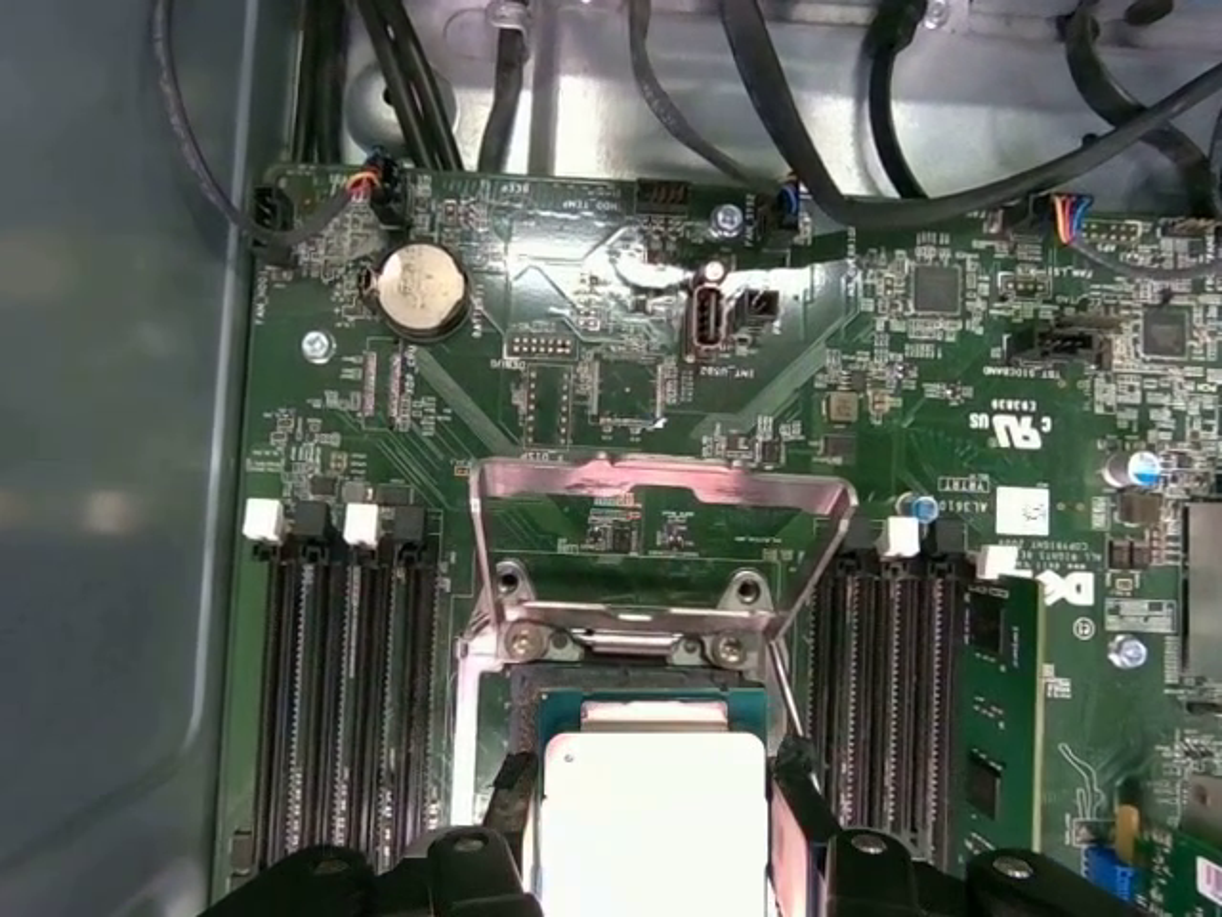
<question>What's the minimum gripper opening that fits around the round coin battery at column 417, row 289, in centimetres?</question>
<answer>2.1 cm.</answer>
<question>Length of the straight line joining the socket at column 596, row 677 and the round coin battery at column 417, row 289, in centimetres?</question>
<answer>9.6 cm.</answer>
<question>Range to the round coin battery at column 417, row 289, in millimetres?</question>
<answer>172 mm.</answer>
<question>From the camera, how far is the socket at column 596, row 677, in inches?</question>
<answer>6.4 in.</answer>
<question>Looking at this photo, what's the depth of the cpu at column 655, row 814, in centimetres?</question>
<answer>14.4 cm.</answer>
